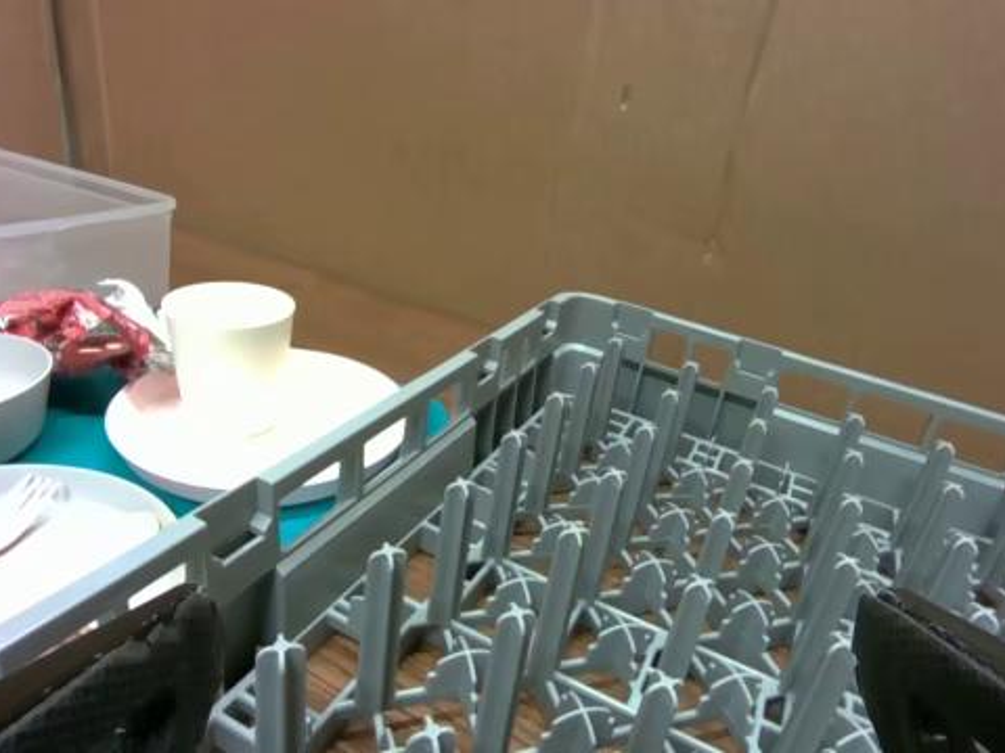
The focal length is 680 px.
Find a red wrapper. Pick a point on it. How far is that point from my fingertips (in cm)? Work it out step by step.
Where the fingertips would meet: pixel (537, 622), depth: about 9.5 cm
Red wrapper: pixel (91, 337), depth: about 41.7 cm
Forward = object depth - fingertip depth = 41.7 - 9.5 = 32.2 cm
Right of the fingertips: about -27.7 cm
Down from the fingertips: about -5.7 cm
Straight-line distance = sqrt(forward^2 + right^2 + down^2) = sqrt(32.2^2 + (-27.7)^2 + (-5.7)^2) = 42.9 cm
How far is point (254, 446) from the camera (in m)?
0.437
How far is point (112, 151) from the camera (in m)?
0.903
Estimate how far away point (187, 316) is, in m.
0.412
